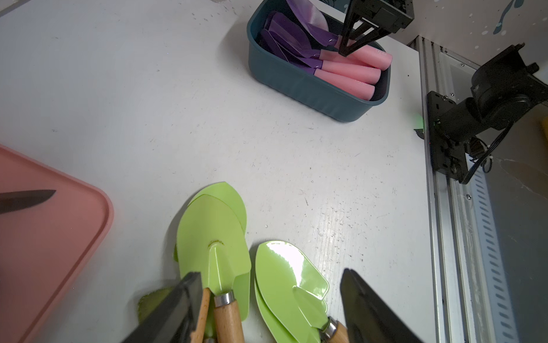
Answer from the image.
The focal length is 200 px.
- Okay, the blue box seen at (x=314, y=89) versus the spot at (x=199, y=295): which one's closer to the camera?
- The spot at (x=199, y=295).
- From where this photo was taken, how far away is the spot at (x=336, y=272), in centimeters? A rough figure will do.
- Around 26 centimeters.
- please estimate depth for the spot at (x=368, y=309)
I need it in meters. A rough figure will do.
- Around 0.07 meters.
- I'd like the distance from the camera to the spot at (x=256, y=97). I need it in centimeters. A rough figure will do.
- Around 33 centimeters.
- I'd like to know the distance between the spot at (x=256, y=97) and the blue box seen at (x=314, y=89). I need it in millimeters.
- Around 96 millimeters.
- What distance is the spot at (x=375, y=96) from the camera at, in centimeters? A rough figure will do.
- Around 33 centimeters.
